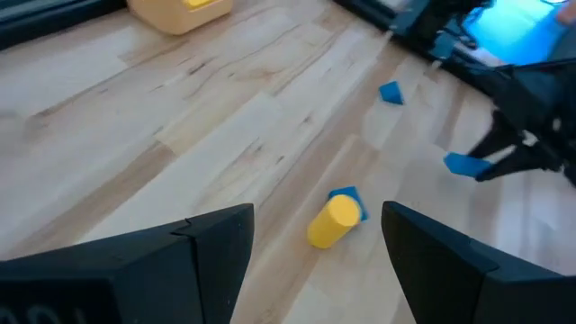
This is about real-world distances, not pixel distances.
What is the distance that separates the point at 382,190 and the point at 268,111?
6.84 inches

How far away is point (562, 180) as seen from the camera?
1.563 ft

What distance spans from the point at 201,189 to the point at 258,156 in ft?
0.248

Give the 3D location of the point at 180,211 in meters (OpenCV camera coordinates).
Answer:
(-0.103, 0.044, 0.273)

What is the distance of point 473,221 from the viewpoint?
0.370 m

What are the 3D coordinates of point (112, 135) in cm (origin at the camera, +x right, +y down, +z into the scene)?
(-18.1, -3.0, 29.5)

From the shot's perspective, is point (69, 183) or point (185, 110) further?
point (185, 110)

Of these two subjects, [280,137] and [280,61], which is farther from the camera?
[280,61]

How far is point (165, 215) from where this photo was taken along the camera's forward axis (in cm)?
26.7

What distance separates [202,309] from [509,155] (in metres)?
0.402

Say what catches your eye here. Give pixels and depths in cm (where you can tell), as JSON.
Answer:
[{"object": "blue block", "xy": [362, 208]}, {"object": "yellow cylinder block", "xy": [332, 223], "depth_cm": 25.2}]

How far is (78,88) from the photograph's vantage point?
12.33 inches

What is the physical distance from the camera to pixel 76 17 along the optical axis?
360mm

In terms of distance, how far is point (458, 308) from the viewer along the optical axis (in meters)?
0.064

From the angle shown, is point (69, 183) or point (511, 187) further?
point (511, 187)

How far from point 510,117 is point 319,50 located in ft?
0.963

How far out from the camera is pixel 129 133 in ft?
0.989

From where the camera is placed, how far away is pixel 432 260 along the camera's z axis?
0.073 m
